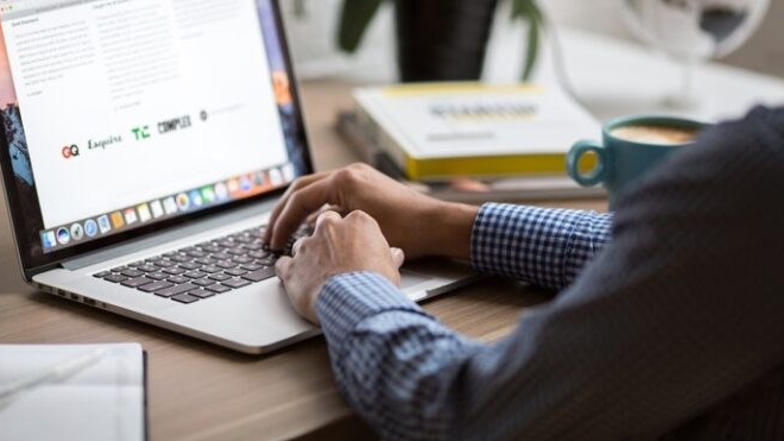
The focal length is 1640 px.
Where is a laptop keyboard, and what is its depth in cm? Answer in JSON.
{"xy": [201, 269], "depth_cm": 136.3}
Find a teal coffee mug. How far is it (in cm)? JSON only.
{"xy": [631, 150], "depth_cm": 143.8}
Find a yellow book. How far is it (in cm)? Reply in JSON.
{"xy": [473, 128], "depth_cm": 161.6}
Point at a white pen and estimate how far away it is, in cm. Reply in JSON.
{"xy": [45, 376], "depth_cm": 115.2}
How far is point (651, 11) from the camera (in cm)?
183.2
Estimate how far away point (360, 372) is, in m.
1.160
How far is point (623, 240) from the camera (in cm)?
109.4
